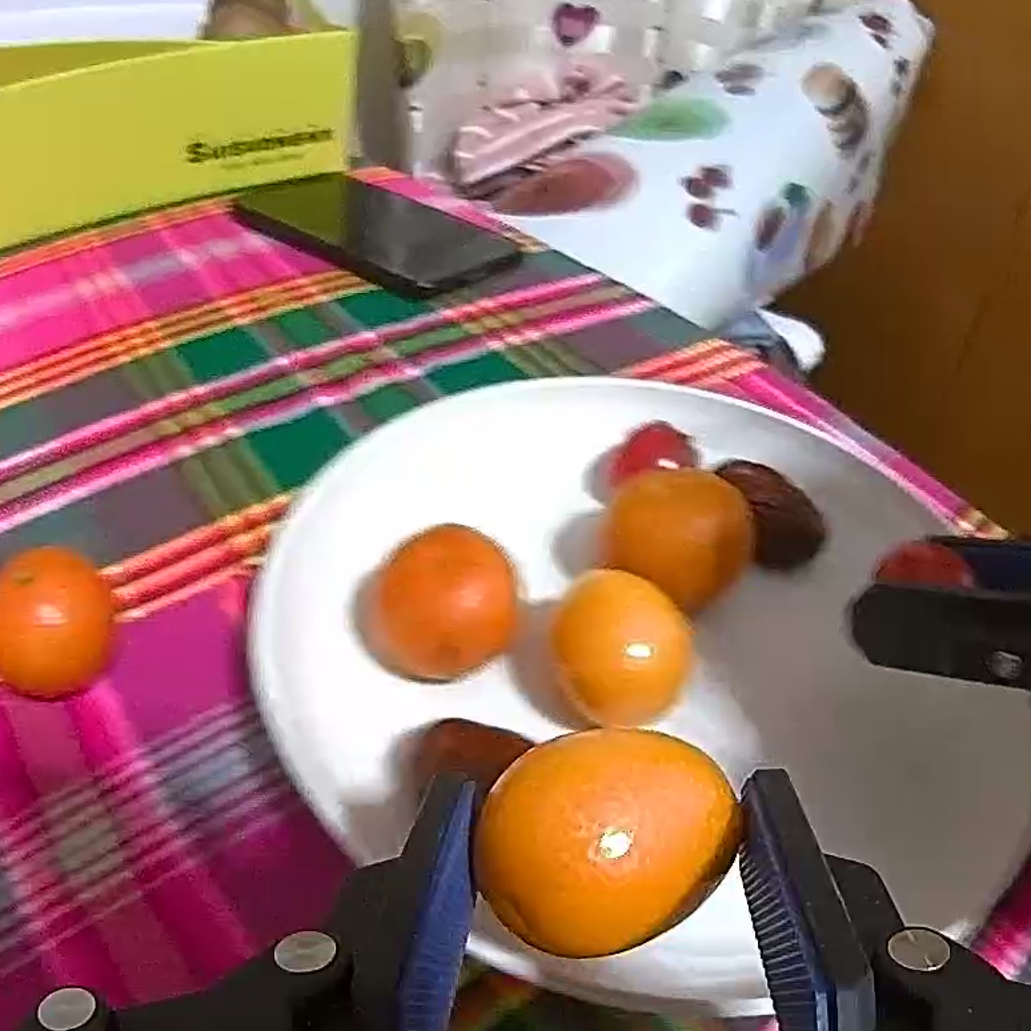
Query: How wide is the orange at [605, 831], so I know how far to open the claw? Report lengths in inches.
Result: 1.4 in
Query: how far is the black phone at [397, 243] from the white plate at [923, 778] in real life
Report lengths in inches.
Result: 12.6 in
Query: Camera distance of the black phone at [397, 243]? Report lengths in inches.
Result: 14.0 in
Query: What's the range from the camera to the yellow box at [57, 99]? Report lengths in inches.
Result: 11.9 in
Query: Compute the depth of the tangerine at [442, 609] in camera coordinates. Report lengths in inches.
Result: 6.9 in
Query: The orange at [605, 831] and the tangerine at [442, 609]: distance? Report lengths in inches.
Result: 3.4 in
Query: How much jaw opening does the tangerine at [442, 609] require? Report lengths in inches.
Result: 1.4 in
